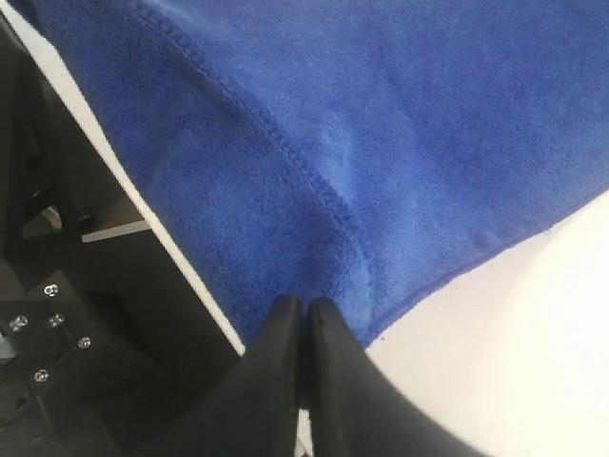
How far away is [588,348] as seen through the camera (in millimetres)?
330

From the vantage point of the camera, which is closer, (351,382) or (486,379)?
(351,382)

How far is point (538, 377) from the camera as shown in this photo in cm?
32.8

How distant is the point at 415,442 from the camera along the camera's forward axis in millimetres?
62

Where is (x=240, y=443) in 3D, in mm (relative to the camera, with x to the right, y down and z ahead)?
(-8, 30, 60)

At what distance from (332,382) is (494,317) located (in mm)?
299

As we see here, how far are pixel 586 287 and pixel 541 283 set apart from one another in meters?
0.03

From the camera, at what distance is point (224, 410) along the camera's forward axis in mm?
69

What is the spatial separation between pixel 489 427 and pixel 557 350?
2.80 inches

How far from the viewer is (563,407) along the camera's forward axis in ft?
1.05

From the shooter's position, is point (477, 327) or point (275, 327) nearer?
point (275, 327)

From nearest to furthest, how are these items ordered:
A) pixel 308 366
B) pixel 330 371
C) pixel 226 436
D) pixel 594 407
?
pixel 226 436 → pixel 330 371 → pixel 308 366 → pixel 594 407

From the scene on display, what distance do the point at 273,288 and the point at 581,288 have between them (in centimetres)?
28.7

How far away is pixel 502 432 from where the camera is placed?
12.69 inches

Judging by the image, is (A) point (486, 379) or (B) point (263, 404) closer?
(B) point (263, 404)

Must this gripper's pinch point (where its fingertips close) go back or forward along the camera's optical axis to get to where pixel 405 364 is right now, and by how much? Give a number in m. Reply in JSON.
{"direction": "forward", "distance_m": 0.218}

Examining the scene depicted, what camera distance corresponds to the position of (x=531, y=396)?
326 mm

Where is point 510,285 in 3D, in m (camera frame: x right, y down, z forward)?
(0.152, 0.056, 0.346)

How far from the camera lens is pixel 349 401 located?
7.3cm

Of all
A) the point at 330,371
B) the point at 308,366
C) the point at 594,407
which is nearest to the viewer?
the point at 330,371

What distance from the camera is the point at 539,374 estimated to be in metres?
0.33

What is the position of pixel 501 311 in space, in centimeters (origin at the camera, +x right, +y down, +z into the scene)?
(14.4, 7.4, 34.2)

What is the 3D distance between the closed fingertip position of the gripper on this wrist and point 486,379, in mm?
262

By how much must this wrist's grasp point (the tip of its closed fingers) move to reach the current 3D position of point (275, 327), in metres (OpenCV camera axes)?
(-0.005, -0.008, -0.023)

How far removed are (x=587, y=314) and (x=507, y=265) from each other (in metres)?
0.06
